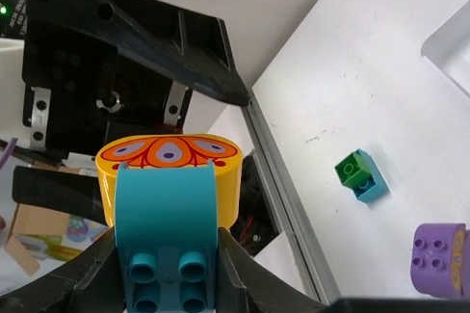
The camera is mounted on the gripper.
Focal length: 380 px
Thinking about the yellow lego seen at [143, 152], would the purple brick seen at [437, 259] need to go farther away from the camera or closer to the camera to end up in the same spot? Answer: Closer.
For the yellow lego seen at [143, 152] to end up at the green brick seen at [353, 172], does it shift right or left? Answer: Right.
For the purple brick seen at [437, 259] to end up at the yellow lego seen at [143, 152], does it shift right or left? Answer: Left.
